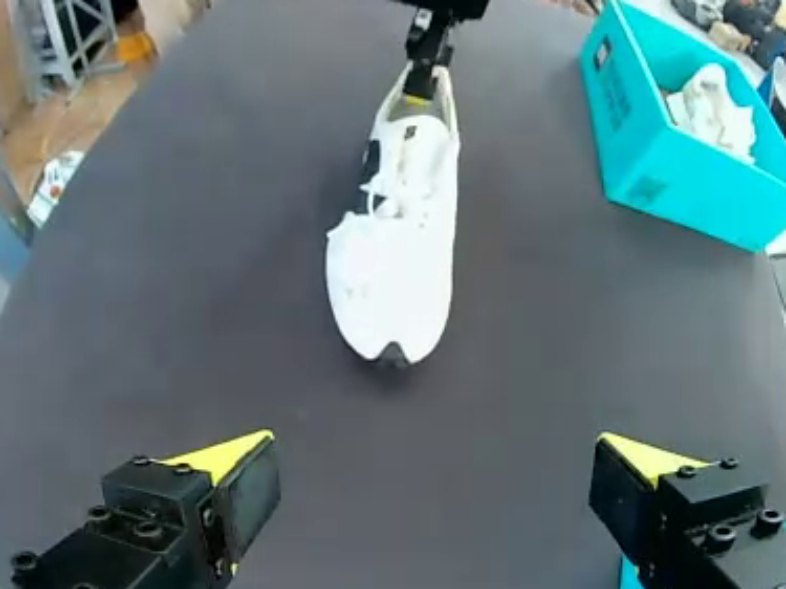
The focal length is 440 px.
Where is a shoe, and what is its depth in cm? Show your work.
Location: (390, 248)
Endpoints: (347, 212), (453, 219)
Size in pixels = √((453 − 347)² + (219 − 212)²) = 106 px
Physical size ≈ 8.8 cm
Distance from the camera = focal length × physical size / size in pixels = 440 × 8.8 / 106 = 36.5 cm
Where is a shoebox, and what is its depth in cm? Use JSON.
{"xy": [661, 172], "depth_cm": 46.8}
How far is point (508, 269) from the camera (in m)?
0.440
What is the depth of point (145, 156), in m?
0.409
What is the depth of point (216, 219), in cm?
39.4
